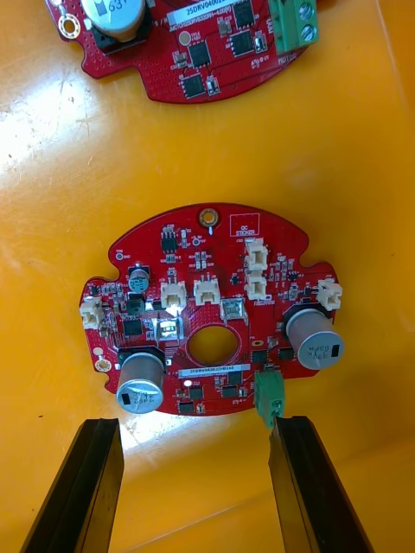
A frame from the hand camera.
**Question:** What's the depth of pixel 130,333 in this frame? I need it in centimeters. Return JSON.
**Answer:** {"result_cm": 12.1}

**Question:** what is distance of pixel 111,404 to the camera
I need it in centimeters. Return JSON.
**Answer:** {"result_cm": 14.1}

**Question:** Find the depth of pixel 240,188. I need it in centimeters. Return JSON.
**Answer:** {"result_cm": 11.9}

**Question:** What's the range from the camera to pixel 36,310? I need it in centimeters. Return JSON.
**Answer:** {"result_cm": 12.7}

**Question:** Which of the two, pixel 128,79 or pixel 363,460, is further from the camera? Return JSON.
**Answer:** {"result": "pixel 363,460"}

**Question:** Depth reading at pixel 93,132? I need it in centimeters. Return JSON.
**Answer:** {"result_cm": 11.1}

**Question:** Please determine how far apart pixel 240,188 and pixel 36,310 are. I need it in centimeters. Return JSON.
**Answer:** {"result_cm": 8.8}

